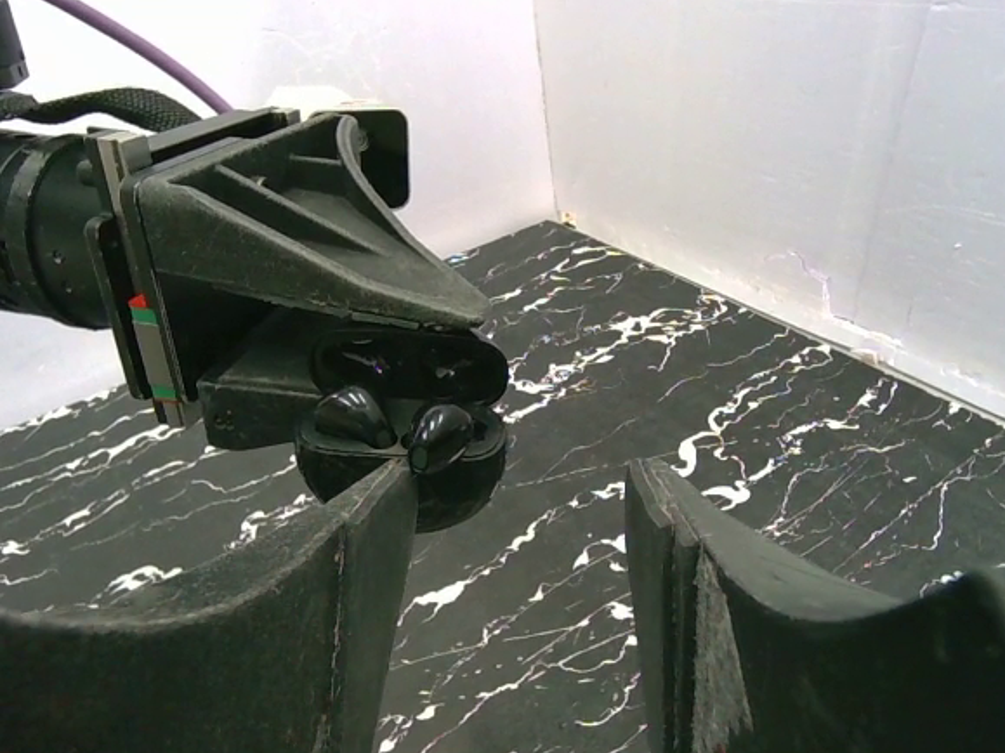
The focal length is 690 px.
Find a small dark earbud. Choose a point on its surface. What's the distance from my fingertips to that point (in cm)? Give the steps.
Where the fingertips would meet: pixel (519, 470), depth ≈ 14.9 cm
Small dark earbud: pixel (349, 413), depth ≈ 15.4 cm
Forward = object depth − fingertip depth = 15.4 − 14.9 = 0.5 cm
Right of the fingertips ≈ -3.9 cm
Down from the fingertips ≈ -1.2 cm
Total distance = √(forward² + right² + down²) = √(0.5² + (-3.9)² + (-1.2)²) = 4.1 cm
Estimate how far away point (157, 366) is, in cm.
17.6
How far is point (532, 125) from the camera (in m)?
0.766
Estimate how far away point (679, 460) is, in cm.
45.1
